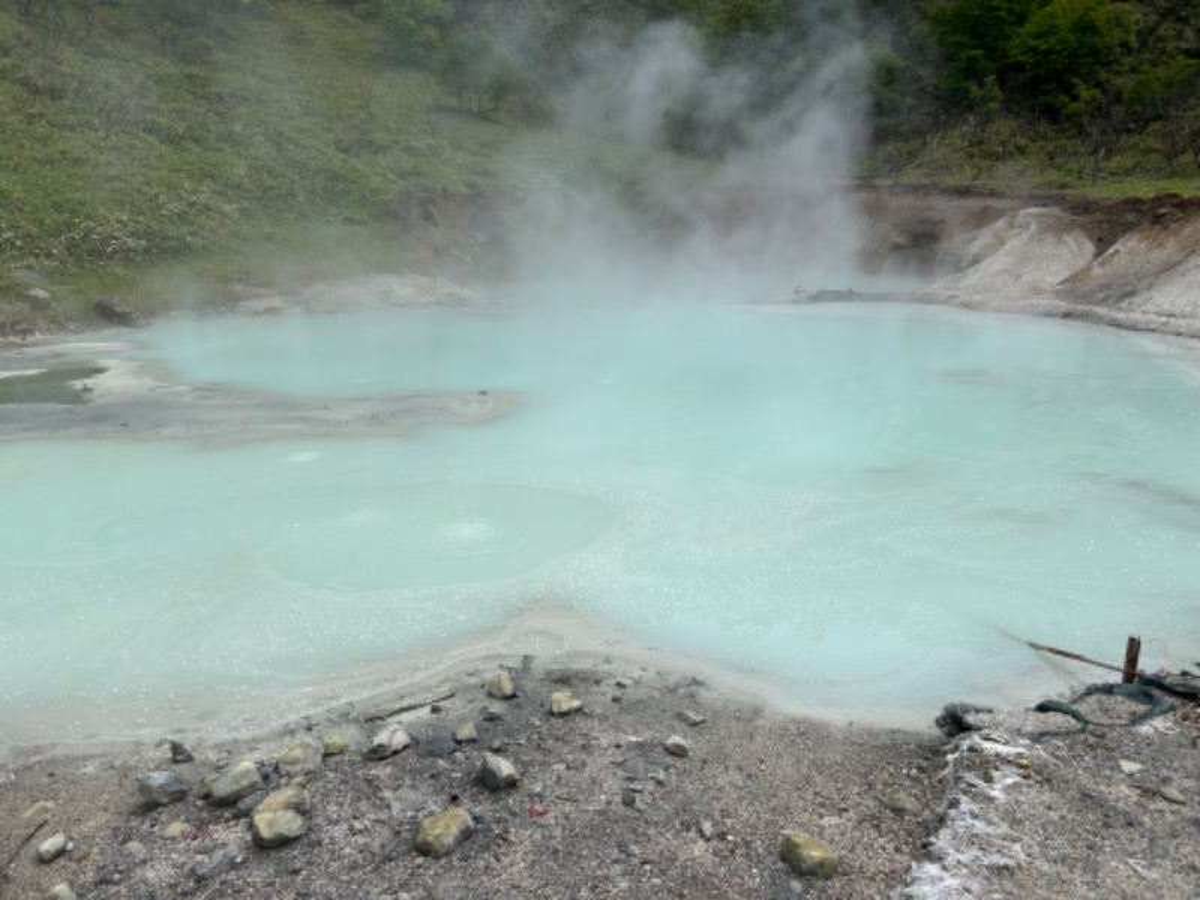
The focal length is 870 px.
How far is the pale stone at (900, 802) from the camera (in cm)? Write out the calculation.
Opposite edges: (886, 795), (917, 813)
True size ≈ 13.8 cm
Apparent size = √((917 − 886)² + (813 − 795)²) = 36 px
Depth = focal length × true size ÷ apparent size = 870 × 13.8 ÷ 36 = 333.5 cm
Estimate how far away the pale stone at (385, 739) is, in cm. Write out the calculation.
Opposite edges: (366, 756), (407, 730)
True size ≈ 21.2 cm
Apparent size = √((407 − 366)² + (756 − 730)²) = 49 px
Depth = focal length × true size ÷ apparent size = 870 × 21.2 ÷ 49 = 376.4 cm
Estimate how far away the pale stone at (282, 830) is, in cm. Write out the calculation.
Opposite edges: (250, 827), (307, 827)
True size ≈ 21.2 cm
Apparent size = 307 − 250 = 57 px
Depth = focal length × true size ÷ apparent size = 870 × 21.2 ÷ 57 = 323.6 cm
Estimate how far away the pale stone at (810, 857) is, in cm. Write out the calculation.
Opposite edges: (780, 847), (839, 865)
True size ≈ 21.6 cm
Apparent size = √((839 − 780)² + (865 − 847)²) = 62 px
Depth = focal length × true size ÷ apparent size = 870 × 21.6 ÷ 62 = 303.1 cm
